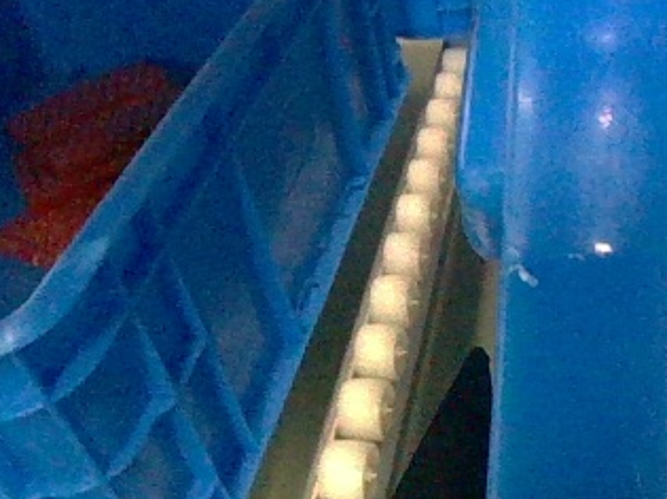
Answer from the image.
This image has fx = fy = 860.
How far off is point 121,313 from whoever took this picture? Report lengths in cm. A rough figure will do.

It's roughly 29 cm from the lens.

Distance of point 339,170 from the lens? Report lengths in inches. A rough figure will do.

The depth is 20 in.

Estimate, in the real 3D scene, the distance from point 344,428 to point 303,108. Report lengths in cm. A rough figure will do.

It comes to 16 cm.

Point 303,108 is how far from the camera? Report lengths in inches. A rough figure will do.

The camera is 18 in from point 303,108.

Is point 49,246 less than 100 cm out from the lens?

yes

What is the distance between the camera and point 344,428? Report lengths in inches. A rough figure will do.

I'd say 17 in.

